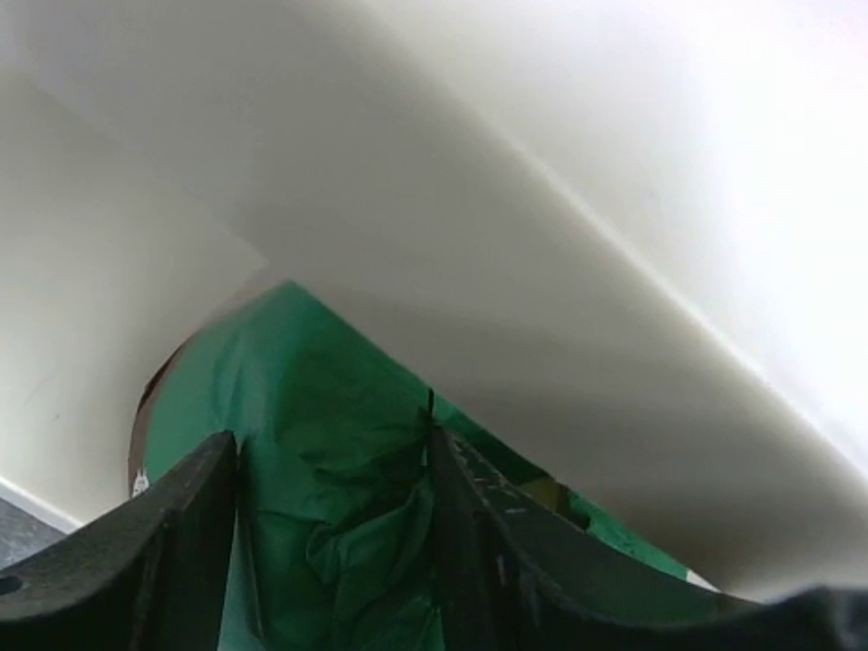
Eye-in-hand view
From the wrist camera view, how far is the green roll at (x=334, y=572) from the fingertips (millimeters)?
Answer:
27
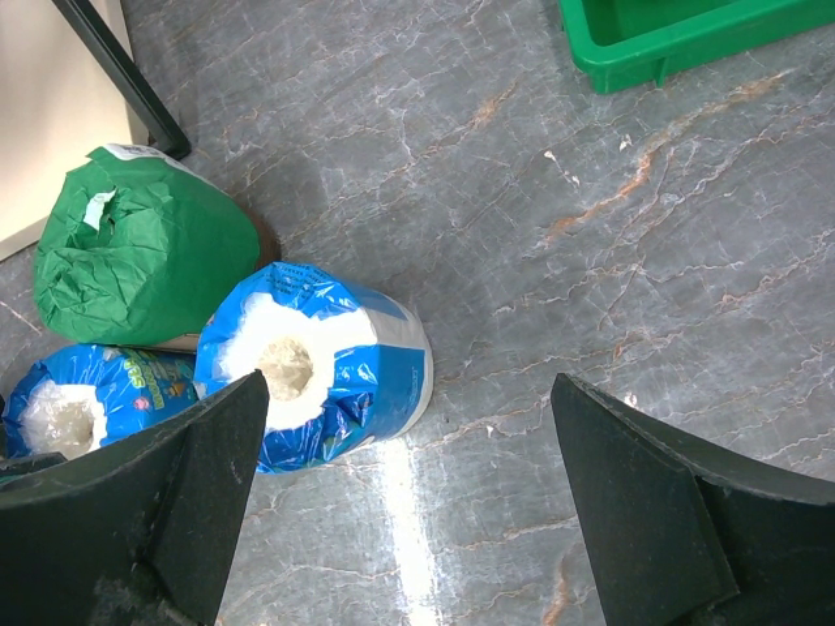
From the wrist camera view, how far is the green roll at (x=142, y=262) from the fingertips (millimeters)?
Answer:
208
